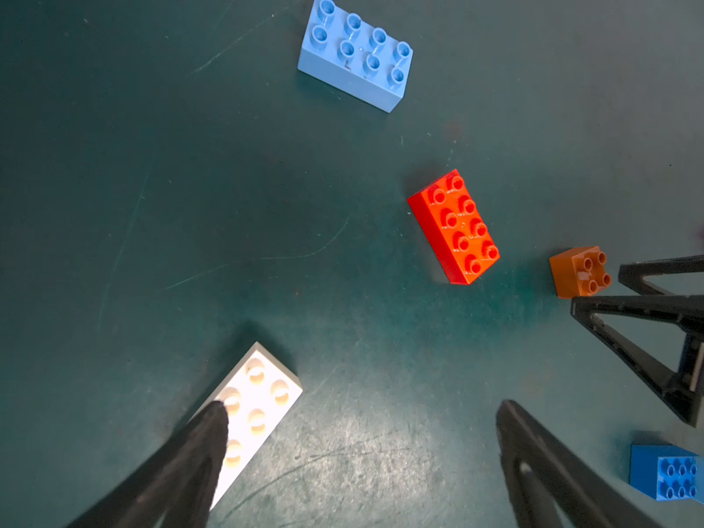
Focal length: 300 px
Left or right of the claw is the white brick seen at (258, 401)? left
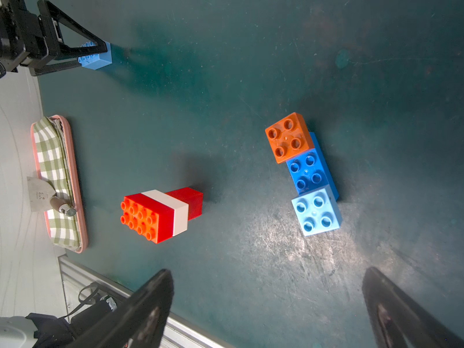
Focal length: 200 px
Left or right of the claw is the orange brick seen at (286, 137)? right
